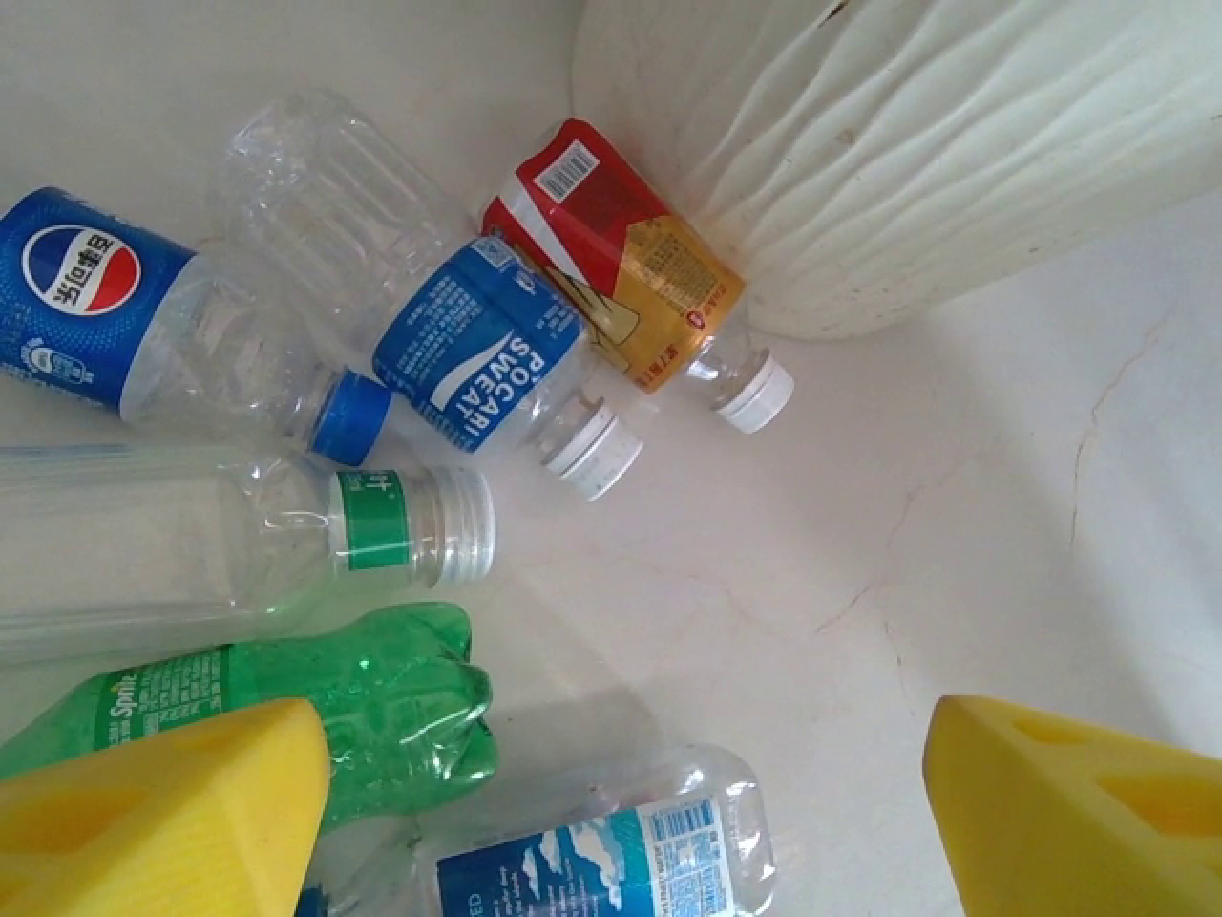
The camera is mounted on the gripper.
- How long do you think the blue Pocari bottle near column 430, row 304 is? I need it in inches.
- about 6.5in
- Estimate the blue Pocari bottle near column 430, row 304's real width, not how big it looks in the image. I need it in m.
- about 0.060m
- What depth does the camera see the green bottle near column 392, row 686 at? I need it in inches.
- about 8.4in
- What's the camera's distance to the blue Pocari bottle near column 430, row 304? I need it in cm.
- about 23.1cm
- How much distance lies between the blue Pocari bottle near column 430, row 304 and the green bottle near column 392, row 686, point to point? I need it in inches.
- about 4.5in
